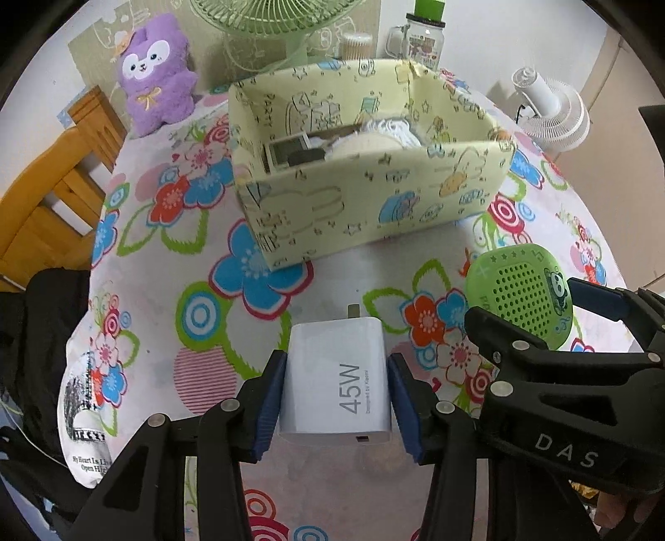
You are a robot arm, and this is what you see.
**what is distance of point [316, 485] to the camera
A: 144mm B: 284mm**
A: 144mm

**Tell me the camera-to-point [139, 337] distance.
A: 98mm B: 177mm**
B: 177mm

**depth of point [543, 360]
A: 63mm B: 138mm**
A: 63mm

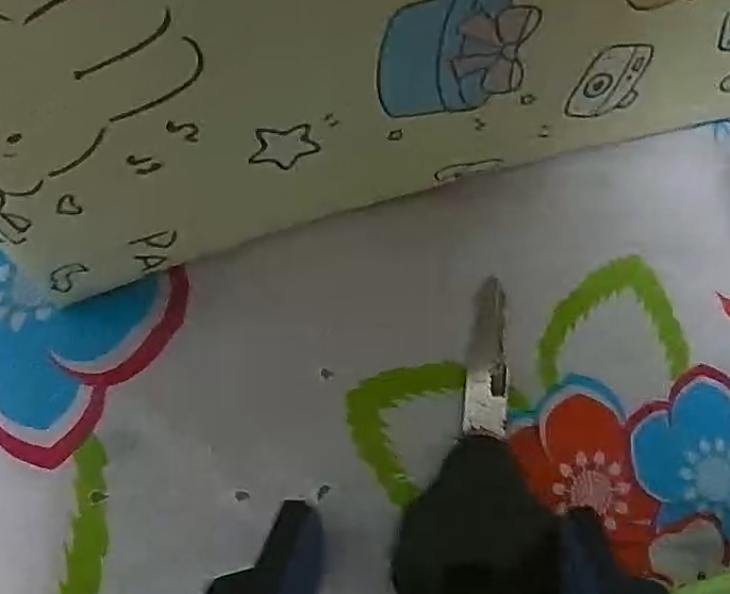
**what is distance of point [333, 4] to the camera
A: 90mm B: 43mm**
A: 90mm

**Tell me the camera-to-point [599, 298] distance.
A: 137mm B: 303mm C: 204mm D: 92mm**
A: 137mm

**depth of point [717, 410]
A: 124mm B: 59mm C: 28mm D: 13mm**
A: 124mm

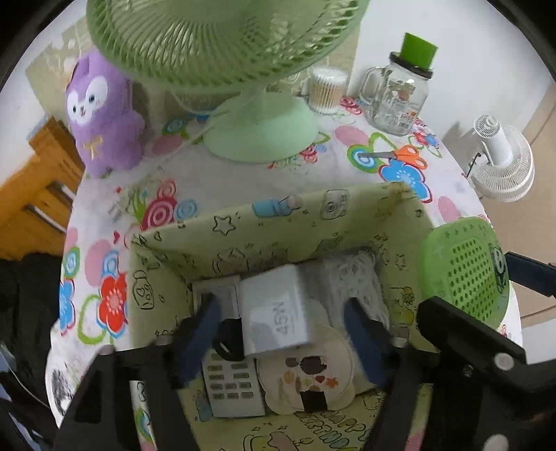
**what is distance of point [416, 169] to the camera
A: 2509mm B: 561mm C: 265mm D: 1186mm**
C: 265mm

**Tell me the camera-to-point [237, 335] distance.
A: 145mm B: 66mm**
A: 145mm

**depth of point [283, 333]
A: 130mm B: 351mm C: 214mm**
A: 130mm

